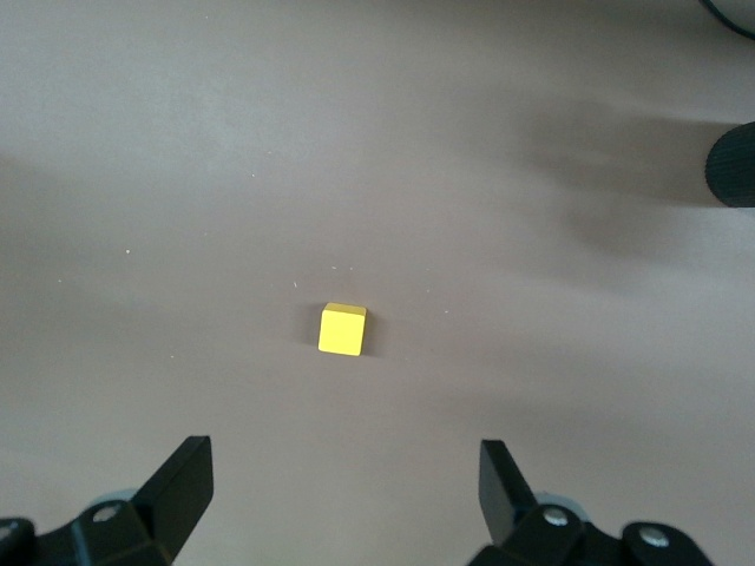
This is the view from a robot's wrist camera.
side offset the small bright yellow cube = left by 3.0cm
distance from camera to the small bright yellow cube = 53.6cm
